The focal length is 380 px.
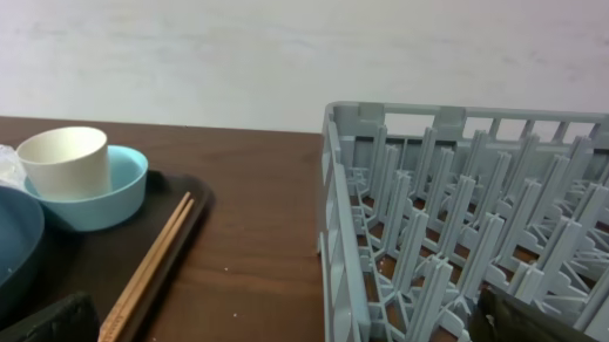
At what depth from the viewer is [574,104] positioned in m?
0.589

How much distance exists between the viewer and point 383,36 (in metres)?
0.552

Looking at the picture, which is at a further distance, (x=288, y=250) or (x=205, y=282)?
(x=288, y=250)

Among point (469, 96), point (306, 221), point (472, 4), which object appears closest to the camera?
point (306, 221)

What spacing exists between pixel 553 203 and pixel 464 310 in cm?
21.5

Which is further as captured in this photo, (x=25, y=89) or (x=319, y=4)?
(x=25, y=89)

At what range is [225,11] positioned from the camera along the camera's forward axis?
54.1cm

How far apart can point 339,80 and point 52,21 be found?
440 mm

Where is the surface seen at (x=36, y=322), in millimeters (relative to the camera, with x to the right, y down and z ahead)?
(-53, 30, 70)

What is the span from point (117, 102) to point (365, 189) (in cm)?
42.7

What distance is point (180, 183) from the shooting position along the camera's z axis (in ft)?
1.486

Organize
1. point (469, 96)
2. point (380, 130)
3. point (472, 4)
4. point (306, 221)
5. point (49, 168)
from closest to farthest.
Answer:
point (49, 168) < point (306, 221) < point (380, 130) < point (472, 4) < point (469, 96)

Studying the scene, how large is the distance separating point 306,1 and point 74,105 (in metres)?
0.412

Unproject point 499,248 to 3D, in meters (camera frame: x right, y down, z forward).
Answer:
(0.177, 0.072, 0.357)

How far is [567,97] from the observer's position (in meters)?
0.585

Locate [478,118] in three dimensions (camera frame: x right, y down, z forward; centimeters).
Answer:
(20.5, -6.2, 46.9)

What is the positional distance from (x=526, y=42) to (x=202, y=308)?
1.791ft

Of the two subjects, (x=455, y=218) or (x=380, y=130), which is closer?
(x=455, y=218)

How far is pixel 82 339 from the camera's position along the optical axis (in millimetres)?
84

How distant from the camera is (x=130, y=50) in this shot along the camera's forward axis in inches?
22.32

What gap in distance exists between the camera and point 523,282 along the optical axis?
234 millimetres

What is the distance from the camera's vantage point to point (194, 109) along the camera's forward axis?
0.607 meters

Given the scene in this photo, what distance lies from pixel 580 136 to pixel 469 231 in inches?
8.29
